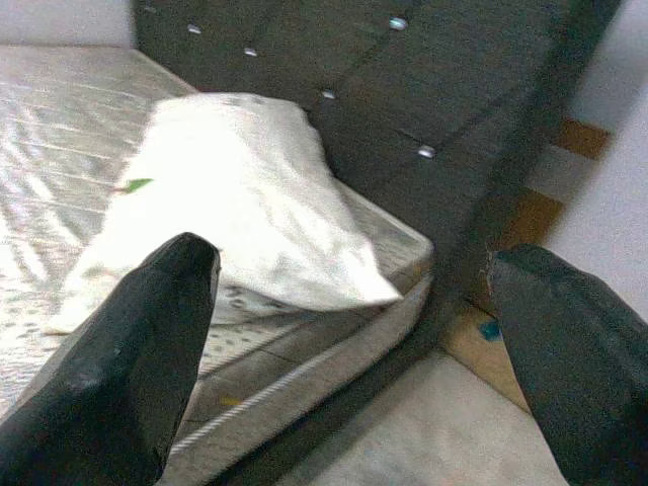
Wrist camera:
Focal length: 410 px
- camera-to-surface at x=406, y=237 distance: 805 mm
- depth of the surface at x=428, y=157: 755 mm
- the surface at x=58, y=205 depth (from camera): 670 mm
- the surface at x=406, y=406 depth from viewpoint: 986 mm
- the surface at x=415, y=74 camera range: 723 mm
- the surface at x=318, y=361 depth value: 618 mm
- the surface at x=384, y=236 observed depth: 792 mm
